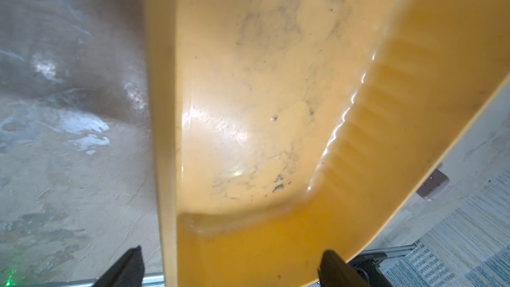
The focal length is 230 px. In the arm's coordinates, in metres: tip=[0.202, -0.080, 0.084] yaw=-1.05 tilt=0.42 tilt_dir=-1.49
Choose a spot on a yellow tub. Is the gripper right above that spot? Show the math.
Yellow tub: at (332, 53)
Going straight down, the gripper lands at: (196, 154)
Offset right in the image ≈ 0.092 m
Offset up in the image ≈ 0.051 m
Image right, in the arm's axes = (cos(yaw), sin(yaw)) = (cos(-1.05), sin(-1.05)) = (0.498, -0.867)
Image up, in the arm's axes = (-sin(yaw), cos(yaw)) = (0.867, 0.498)
Move = offset right · image right + offset up · image up = 0.092 · (0.498, -0.867) + 0.051 · (0.867, 0.498) = (0.090, -0.054) m
Target = tip + move = (0.202, -0.080) + (0.090, -0.054) = (0.292, -0.134) m
Length of the move = √(0.090² + (-0.054)²) = 0.105 m
Lined up (within 0.02 m)? 0.105 ≥ 0.02, so no
